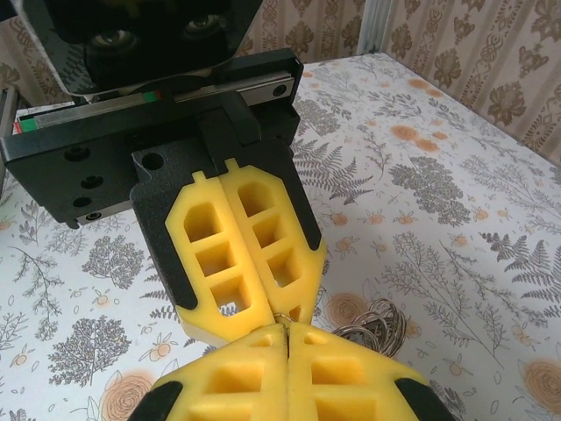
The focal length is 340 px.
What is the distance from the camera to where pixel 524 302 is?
1.085 feet

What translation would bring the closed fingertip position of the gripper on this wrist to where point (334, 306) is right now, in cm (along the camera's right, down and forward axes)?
(4.7, 5.5, 22.8)

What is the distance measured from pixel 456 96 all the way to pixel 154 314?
0.644 metres

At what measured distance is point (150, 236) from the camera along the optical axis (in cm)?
9.8

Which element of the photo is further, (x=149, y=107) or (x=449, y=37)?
(x=449, y=37)

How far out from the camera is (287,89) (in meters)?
0.146

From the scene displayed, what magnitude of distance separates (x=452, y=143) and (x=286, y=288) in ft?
1.626

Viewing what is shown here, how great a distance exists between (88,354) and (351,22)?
79.2 centimetres

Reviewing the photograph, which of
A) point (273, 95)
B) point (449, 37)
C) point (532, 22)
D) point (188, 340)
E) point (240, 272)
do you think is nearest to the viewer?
point (240, 272)

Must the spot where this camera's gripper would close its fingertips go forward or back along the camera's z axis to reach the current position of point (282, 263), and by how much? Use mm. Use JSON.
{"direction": "forward", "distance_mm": 22}

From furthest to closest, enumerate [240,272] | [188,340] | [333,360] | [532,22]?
[532,22] → [188,340] → [240,272] → [333,360]

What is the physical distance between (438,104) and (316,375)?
2.055 feet

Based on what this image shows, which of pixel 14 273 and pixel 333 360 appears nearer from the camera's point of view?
pixel 333 360

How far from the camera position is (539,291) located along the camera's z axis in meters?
0.339

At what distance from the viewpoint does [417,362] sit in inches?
11.33

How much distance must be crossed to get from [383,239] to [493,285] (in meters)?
0.116

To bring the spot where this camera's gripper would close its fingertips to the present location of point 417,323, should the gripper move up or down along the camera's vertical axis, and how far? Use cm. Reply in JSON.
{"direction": "down", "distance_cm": 6.8}

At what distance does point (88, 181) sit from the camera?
0.382ft

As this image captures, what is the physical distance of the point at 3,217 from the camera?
38.3cm

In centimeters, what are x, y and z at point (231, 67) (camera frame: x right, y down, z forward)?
(-1.9, -5.3, 12.8)

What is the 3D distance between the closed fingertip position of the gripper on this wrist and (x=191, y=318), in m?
0.028

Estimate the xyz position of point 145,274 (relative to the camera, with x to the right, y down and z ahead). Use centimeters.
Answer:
(-13.7, 6.3, 33.8)

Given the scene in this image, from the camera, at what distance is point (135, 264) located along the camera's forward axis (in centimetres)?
34.5

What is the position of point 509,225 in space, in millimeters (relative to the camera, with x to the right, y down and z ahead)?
(268, 18, 400)

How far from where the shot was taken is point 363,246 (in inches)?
14.68

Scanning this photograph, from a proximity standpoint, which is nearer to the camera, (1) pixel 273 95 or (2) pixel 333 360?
(2) pixel 333 360

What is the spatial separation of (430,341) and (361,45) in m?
0.713
